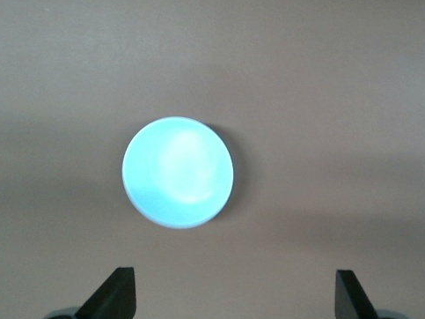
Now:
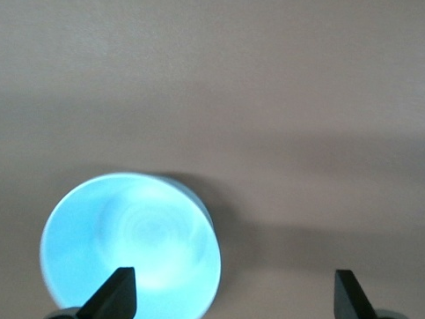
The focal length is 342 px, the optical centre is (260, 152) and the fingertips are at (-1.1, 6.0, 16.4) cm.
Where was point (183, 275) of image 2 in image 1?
[207, 191]
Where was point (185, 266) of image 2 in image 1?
[208, 185]
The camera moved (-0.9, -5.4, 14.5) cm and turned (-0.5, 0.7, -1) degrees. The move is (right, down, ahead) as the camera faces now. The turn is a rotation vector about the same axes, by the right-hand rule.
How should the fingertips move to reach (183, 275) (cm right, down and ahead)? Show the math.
Match in image 1: (207, 191)
Lens distortion: small
Without the rotation = (207, 191) rotated by (0.5, -0.7, 1) degrees = (202, 187)
Parallax in y = 187 - 275 = -88 px
Pixels from centre = 187 - 152 = 35 px
Depth = (focal length * move down - pixels from centre * move ahead) / parallax = (342 * (-5.4) - 35 * 14.5) / (-88) = (-1846.8 - 507.5) / (-88) = -2354.3 / (-88) = 26.8 cm
Right of the camera = (x - centre x) * depth / focal length = (183 - 260) * 26.8 / 342 = -6.0 cm
Down from the camera = (y - centre y) * depth / focal length = (275 - 152) * 26.8 / 342 = 9.6 cm
Offset = (right, down, depth) - fingertips = (-6.0, 9.6, 26.8) - (-1.1, 6.0, 16.4) = (-4.9, 3.6, 10.4) cm
Is that point where the fingertips would close? no
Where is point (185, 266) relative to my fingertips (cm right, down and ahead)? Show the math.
Match in image 1: (208, 185)
Lens distortion: small
Without the rotation = (208, 185) rotated by (0.5, -0.7, 1) degrees = (203, 181)
Parallax in y = 181 - 266 = -85 px
Pixels from centre = 181 - 152 = 29 px
Depth = (focal length * move down - pixels from centre * move ahead) / parallax = (342 * (-5.4) - 29 * 14.5) / (-85) = (-1846.8 - 420.5) / (-85) = -2267.3 / (-85) = 26.7 cm
Right of the camera = (x - centre x) * depth / focal length = (185 - 260) * 26.7 / 342 = -5.9 cm
Down from the camera = (y - centre y) * depth / focal length = (266 - 152) * 26.7 / 342 = 8.9 cm
Offset = (right, down, depth) - fingertips = (-5.9, 8.9, 26.7) - (-1.1, 6.0, 16.4) = (-4.8, 2.9, 10.3) cm
Is that point where the fingertips would close? no
